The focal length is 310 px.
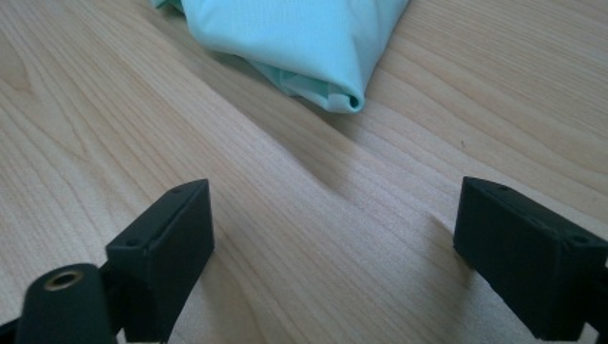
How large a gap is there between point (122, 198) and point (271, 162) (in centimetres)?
5.4

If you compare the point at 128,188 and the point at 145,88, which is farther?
the point at 145,88

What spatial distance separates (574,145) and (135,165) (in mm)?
165

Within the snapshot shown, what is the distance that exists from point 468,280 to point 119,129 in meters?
0.14

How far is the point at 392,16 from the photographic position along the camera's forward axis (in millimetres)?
138

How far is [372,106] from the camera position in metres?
0.13

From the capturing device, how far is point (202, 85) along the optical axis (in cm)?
13.6

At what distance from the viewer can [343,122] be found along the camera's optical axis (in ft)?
0.41

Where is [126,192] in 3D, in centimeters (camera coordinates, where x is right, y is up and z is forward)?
(-6.3, -0.8, 11.1)

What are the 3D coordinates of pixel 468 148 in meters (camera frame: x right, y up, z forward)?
(0.062, 0.009, 0.117)

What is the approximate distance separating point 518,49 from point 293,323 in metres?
0.15

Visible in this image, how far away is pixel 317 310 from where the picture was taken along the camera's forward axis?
0.299 ft

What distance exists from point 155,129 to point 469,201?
0.11 metres

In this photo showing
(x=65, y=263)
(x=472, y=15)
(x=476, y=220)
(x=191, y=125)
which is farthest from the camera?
(x=472, y=15)

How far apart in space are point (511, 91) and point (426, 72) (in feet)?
0.12

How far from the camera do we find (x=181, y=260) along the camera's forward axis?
0.07 m

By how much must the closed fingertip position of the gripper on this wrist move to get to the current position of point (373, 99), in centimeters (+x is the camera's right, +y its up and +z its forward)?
(2.0, 3.7, 1.7)

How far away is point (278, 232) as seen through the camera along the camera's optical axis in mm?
103

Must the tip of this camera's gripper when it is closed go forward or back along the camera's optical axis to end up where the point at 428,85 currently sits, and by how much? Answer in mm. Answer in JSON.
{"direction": "forward", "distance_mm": 20}

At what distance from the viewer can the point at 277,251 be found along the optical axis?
100 millimetres

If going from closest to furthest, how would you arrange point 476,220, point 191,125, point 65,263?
point 476,220, point 65,263, point 191,125

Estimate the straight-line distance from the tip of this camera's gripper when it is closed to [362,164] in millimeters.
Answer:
16

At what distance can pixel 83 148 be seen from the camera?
12.0 cm

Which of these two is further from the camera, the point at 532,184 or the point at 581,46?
the point at 581,46

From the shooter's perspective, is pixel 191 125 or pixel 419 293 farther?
pixel 191 125

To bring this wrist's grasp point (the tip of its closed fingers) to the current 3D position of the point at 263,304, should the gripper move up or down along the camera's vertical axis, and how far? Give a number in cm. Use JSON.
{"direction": "down", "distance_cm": 3.3}

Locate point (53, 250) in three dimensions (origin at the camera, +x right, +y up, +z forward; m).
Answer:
(-0.082, -0.026, 0.101)
